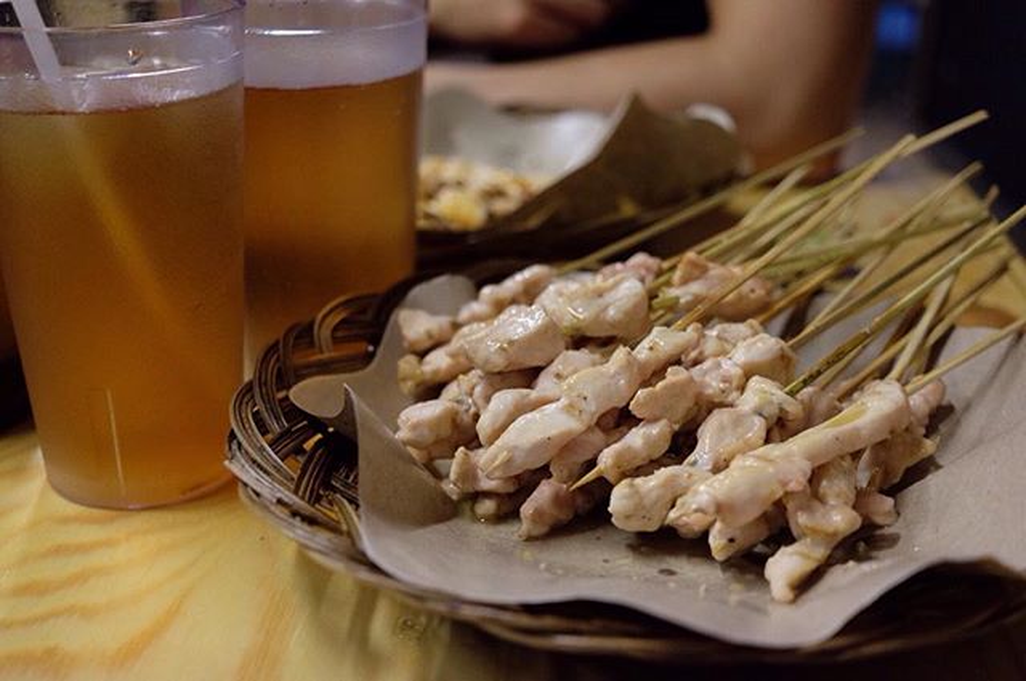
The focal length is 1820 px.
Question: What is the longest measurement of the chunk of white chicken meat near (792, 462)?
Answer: 0.077 meters

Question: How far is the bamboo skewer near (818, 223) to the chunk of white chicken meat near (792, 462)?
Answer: 0.136 meters

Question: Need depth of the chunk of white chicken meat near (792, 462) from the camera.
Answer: 0.527 meters

